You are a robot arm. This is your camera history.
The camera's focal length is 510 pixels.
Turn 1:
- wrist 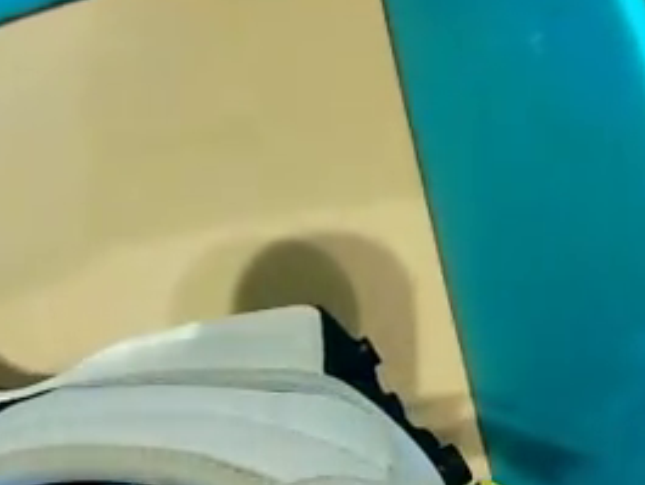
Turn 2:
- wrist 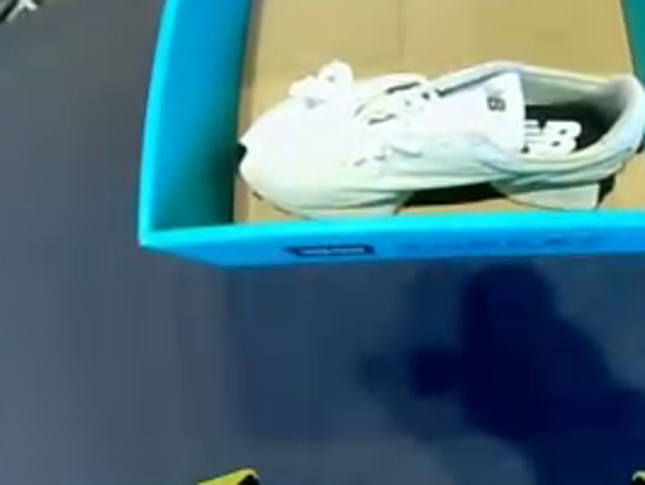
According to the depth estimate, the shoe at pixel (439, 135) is 30.1 centimeters from the camera.
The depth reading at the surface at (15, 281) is 48.4 centimeters.
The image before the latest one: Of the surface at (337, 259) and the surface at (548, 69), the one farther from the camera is the surface at (337, 259).
